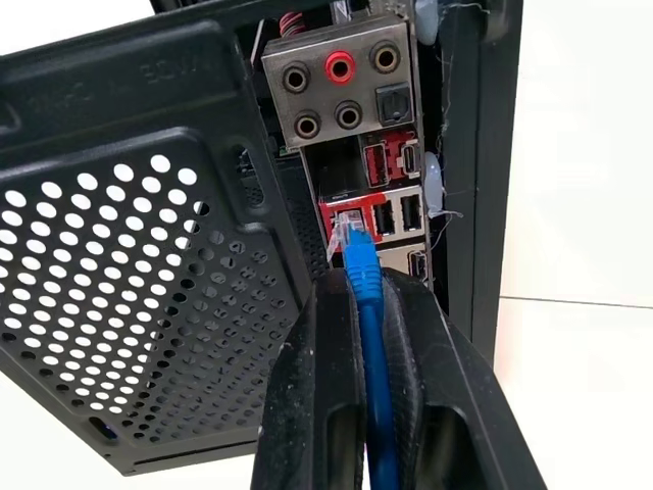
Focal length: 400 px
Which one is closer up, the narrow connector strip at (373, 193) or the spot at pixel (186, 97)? The spot at pixel (186, 97)
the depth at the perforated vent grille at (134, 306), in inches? 5.2 in
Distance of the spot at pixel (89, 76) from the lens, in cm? 9.1 cm
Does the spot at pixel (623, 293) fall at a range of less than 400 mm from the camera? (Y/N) Y
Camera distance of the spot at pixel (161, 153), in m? 0.103 m
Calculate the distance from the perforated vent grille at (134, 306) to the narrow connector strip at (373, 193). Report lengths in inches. 3.4 in
